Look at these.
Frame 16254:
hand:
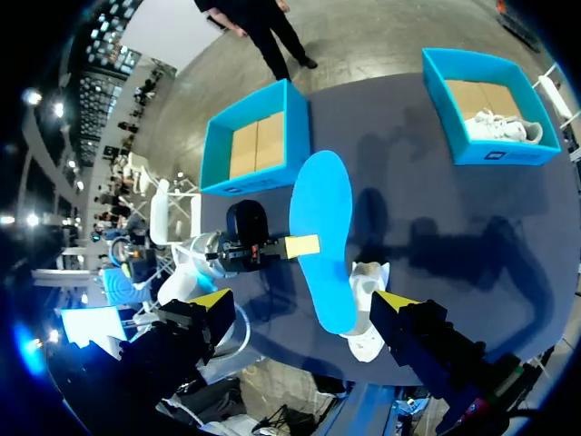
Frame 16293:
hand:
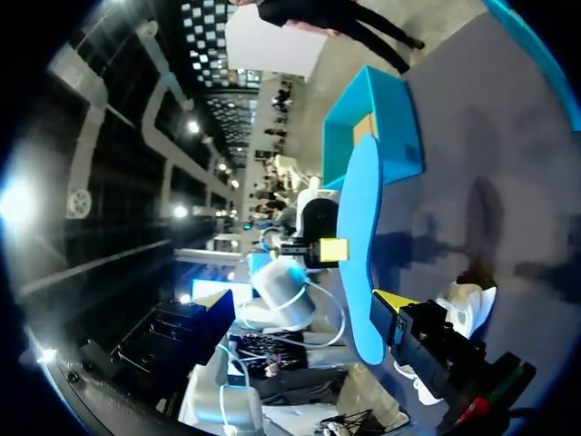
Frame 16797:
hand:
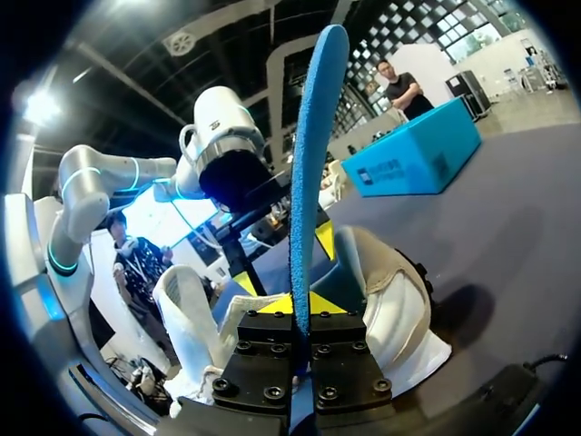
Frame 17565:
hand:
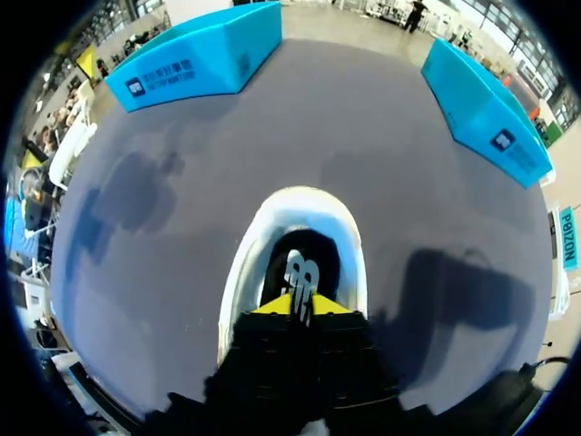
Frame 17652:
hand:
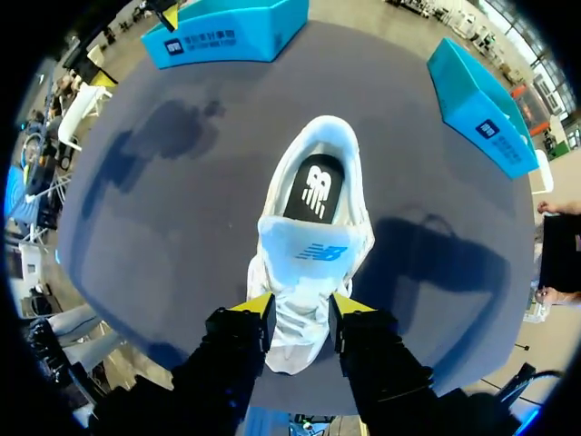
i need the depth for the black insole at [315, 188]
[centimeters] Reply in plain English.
The scene depth at the black insole at [315, 188] is 21.3 centimeters.
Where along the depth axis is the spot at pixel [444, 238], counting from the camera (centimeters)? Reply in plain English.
The depth of the spot at pixel [444, 238] is 26.8 centimeters.
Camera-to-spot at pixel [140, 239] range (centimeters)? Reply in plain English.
The distance between the lens and the spot at pixel [140, 239] is 23.2 centimeters.
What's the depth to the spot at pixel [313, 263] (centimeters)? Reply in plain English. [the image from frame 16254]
The scene depth at the spot at pixel [313, 263] is 24.2 centimeters.
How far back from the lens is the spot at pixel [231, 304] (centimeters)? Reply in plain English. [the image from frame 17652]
Measured from the camera, the spot at pixel [231, 304] is 23.1 centimeters away.
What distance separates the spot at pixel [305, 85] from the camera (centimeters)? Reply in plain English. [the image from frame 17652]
The range from the camera to the spot at pixel [305, 85] is 29.0 centimeters.
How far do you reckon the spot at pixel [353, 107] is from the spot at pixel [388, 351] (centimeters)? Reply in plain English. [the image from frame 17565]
The vector from the spot at pixel [353, 107] to the spot at pixel [388, 351] has a length of 34.2 centimeters.
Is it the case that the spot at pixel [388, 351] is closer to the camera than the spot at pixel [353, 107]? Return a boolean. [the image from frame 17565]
True
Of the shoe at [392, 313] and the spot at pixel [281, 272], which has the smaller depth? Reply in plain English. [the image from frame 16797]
Between the shoe at [392, 313] and the spot at pixel [281, 272], the one that comes first in depth is the shoe at [392, 313].
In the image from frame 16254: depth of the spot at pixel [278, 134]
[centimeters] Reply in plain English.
From the look of it, the spot at pixel [278, 134] is 61.2 centimeters from the camera.
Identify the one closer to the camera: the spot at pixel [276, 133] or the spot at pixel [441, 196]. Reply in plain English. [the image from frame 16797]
Between the spot at pixel [276, 133] and the spot at pixel [441, 196], the one more in the foreground is the spot at pixel [441, 196].
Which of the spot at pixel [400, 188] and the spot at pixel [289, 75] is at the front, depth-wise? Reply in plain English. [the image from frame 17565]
In the comparison between the spot at pixel [400, 188] and the spot at pixel [289, 75], the closer to the camera is the spot at pixel [400, 188].
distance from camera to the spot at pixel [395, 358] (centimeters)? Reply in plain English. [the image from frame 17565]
The z-distance from the camera to the spot at pixel [395, 358] is 16.0 centimeters.
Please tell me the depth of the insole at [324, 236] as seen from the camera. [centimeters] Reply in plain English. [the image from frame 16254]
Relative to the camera, the insole at [324, 236] sits at a depth of 23.1 centimeters.
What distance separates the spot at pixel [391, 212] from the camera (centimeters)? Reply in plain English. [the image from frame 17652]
The distance from the camera to the spot at pixel [391, 212] is 26.6 centimeters.
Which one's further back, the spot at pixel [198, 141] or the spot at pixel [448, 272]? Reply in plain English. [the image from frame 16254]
Between the spot at pixel [198, 141] and the spot at pixel [448, 272], the greater distance from the camera belongs to the spot at pixel [198, 141].
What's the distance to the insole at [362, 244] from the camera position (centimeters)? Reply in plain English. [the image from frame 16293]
From the lens, the insole at [362, 244] is about 16.4 centimeters away.
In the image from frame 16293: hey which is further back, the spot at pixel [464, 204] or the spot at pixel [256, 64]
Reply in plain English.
Comparing the spot at pixel [464, 204] with the spot at pixel [256, 64], the object at greater depth is the spot at pixel [256, 64].
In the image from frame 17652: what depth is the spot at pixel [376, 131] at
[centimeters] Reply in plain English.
The camera sees the spot at pixel [376, 131] at a depth of 28.5 centimeters.
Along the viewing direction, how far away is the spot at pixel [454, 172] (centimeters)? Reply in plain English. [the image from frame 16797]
The spot at pixel [454, 172] sits 30.4 centimeters from the camera.
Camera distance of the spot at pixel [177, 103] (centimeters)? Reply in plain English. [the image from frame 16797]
The camera is separated from the spot at pixel [177, 103] by 364.0 centimeters.
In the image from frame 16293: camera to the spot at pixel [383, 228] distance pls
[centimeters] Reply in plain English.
The spot at pixel [383, 228] lies at roughly 55.3 centimeters from the camera.
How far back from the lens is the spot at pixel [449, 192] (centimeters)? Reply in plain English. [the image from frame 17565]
The distance between the camera and the spot at pixel [449, 192] comes out to 22.1 centimeters.
